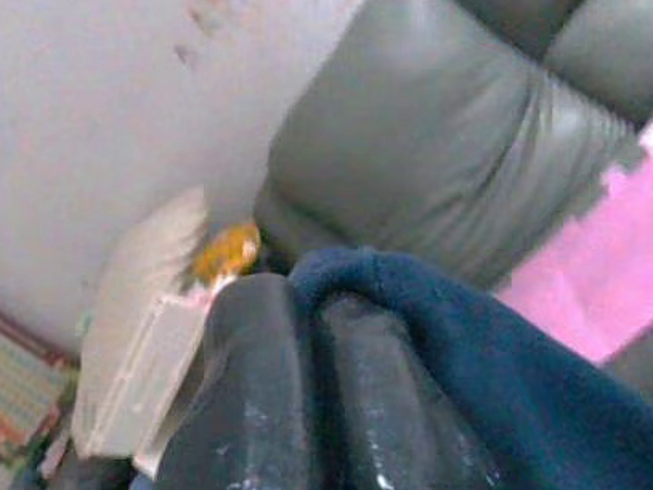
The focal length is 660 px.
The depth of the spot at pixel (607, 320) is 89.2 cm.
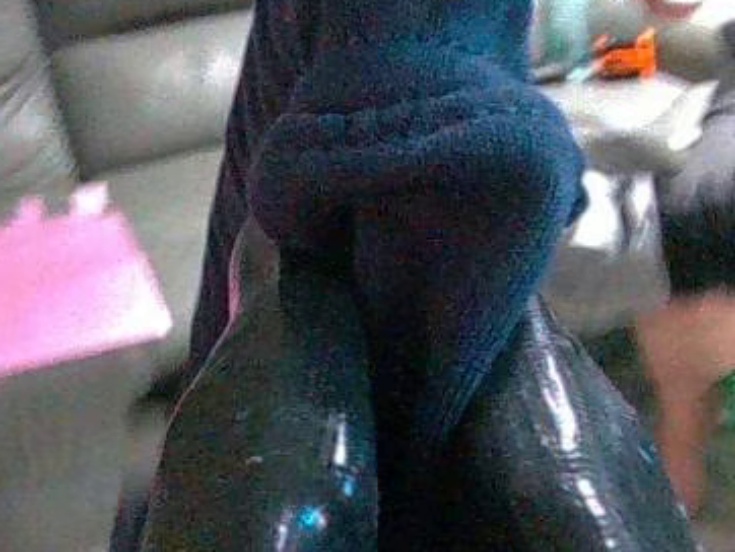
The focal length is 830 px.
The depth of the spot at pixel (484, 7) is 7.6 cm.
